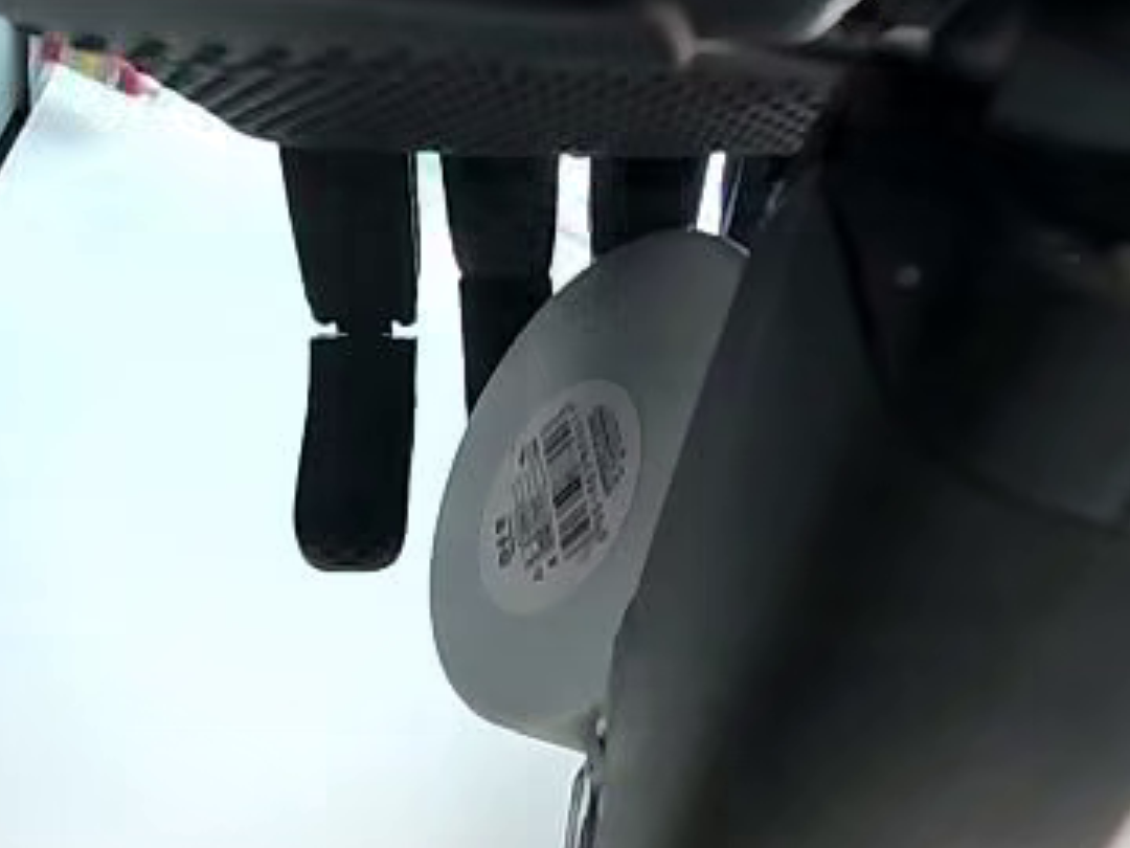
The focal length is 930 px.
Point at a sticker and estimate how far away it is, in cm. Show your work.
Position in the image: (560, 500)
Endpoints: (506, 607), (615, 388)
Span in the image = sqrt((615 - 506)^2 + (607 - 388)^2) = 245 px
Actual span ≈ 3.2 cm
Depth = focal length * actual span / span in the image = 930 * 3.2 / 245 = 12.1 cm
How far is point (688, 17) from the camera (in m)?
0.06
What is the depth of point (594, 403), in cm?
12.4
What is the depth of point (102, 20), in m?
0.06
